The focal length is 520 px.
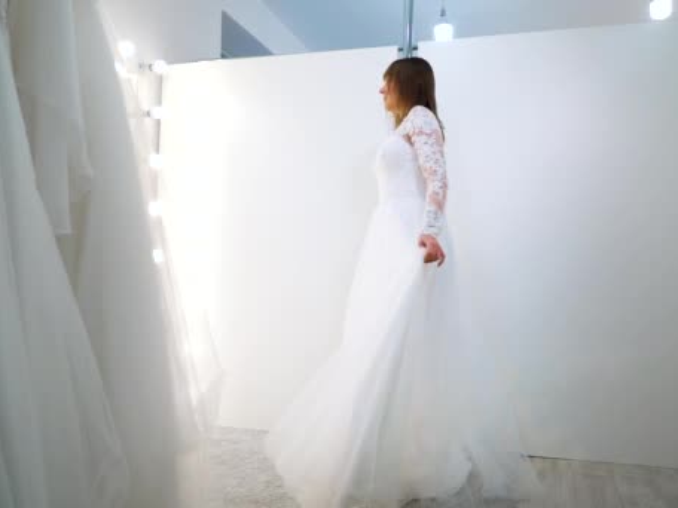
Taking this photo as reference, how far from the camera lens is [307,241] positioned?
2.41 metres

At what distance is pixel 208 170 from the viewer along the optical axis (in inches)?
102

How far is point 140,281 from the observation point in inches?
35.1

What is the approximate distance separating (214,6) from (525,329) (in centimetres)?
258

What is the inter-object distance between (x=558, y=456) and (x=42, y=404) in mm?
1928

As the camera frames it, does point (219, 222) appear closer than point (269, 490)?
No

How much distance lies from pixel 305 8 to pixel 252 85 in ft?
5.91

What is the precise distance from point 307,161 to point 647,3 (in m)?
3.06

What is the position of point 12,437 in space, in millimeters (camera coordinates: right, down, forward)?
(-370, 209, 617)

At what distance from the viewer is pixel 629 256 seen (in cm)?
199

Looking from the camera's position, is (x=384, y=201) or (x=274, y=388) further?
(x=274, y=388)

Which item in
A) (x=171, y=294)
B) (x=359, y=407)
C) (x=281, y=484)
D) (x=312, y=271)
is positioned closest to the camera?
(x=171, y=294)

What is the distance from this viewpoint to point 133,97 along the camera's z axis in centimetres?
104

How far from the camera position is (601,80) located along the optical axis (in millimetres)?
2050

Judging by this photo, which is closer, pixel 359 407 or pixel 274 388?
pixel 359 407

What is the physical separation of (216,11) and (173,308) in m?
2.71

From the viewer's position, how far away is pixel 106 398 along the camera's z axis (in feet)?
2.69

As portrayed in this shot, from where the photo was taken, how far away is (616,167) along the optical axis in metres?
2.01

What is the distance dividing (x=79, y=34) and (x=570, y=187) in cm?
181

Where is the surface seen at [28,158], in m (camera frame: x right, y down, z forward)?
(-0.43, -0.13, 0.75)

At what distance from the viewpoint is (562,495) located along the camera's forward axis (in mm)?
1649

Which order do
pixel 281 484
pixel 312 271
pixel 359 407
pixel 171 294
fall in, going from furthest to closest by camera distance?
pixel 312 271, pixel 281 484, pixel 359 407, pixel 171 294

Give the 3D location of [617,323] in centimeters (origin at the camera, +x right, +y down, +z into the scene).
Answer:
(111, 28, 199)
